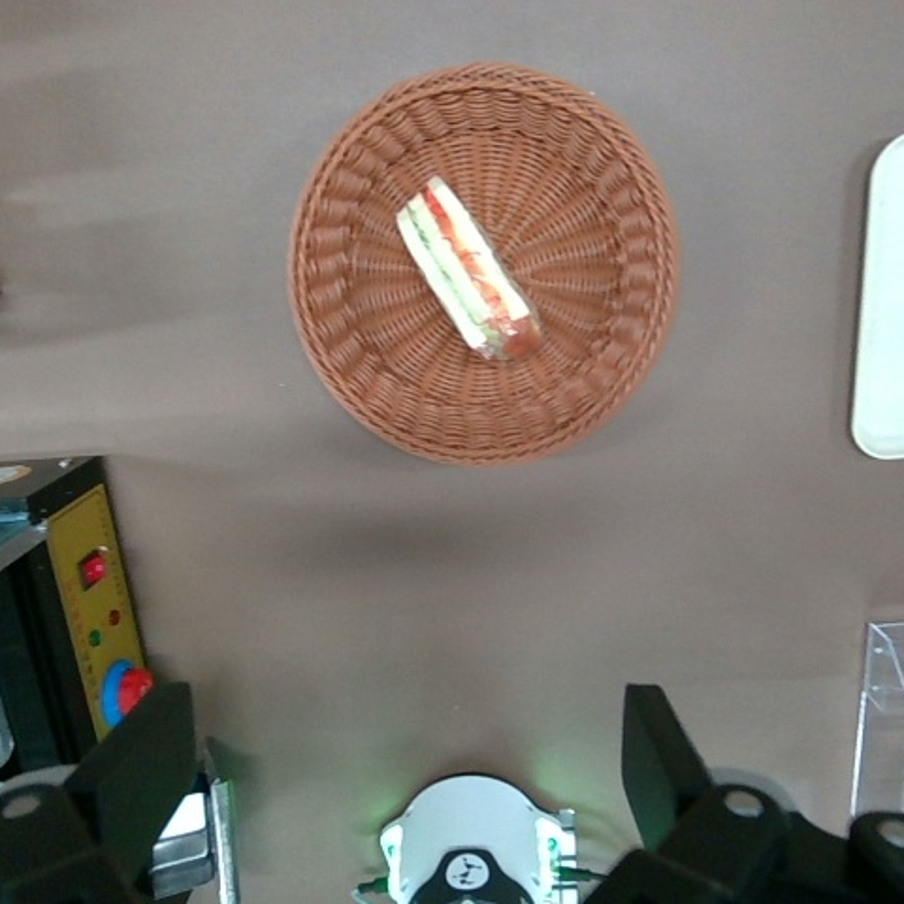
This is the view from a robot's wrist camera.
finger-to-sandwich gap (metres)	0.40
